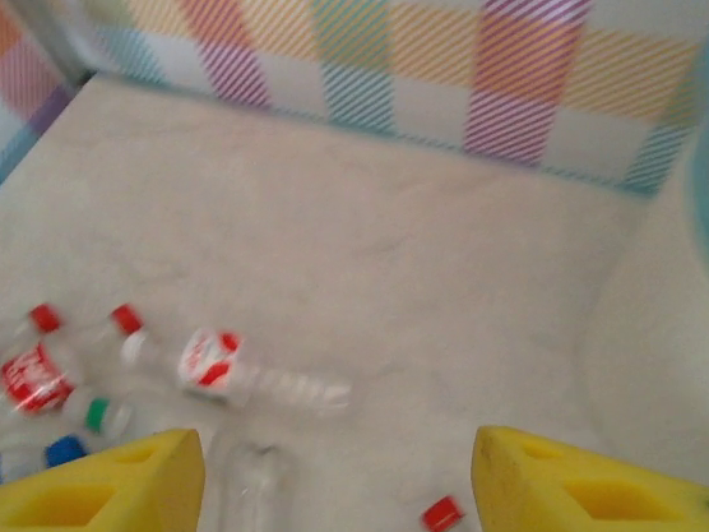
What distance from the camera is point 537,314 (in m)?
0.485

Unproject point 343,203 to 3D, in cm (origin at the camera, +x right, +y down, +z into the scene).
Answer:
(-1.3, -7.1, 56.9)

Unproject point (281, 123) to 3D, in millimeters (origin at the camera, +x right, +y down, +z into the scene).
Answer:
(-95, -184, 640)

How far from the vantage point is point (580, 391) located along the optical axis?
447 mm

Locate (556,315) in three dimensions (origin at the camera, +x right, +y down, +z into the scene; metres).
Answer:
(0.190, 0.047, 0.482)

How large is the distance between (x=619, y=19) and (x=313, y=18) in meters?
0.288

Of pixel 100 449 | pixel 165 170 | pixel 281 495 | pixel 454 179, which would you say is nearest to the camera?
pixel 281 495

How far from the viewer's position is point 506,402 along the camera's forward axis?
0.449 m

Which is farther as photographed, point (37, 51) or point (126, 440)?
point (37, 51)

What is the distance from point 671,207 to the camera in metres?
0.281

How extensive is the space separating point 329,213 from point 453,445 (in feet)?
0.900

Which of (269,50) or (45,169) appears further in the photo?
(45,169)

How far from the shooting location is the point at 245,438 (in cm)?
45.5

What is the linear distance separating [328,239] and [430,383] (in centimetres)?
18.9

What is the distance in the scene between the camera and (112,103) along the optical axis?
2.282 feet

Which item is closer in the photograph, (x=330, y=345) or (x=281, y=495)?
(x=281, y=495)

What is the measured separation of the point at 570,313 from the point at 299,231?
0.946ft

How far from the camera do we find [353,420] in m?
0.453

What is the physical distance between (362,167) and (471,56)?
16.8 centimetres

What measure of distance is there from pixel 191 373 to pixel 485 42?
40.4cm

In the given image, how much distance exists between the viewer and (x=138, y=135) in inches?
25.89

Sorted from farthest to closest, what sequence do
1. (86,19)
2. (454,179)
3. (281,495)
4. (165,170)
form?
1. (86,19)
2. (165,170)
3. (454,179)
4. (281,495)

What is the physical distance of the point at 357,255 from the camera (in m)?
0.534
